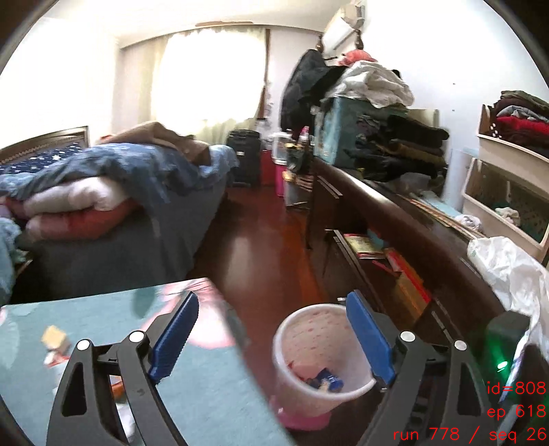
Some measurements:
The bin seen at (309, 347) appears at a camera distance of 485 millimetres.
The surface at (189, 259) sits 909 millimetres from the camera.
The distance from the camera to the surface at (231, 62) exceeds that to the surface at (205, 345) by 1859 millimetres.
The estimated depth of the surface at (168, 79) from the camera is 2095 millimetres.
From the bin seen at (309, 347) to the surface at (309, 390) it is 238 millimetres.
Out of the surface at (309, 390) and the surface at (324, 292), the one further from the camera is the surface at (324, 292).
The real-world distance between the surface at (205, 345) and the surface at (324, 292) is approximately 884 millimetres.
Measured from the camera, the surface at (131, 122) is 2310 millimetres away.
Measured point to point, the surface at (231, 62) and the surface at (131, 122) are 1712 millimetres apart.
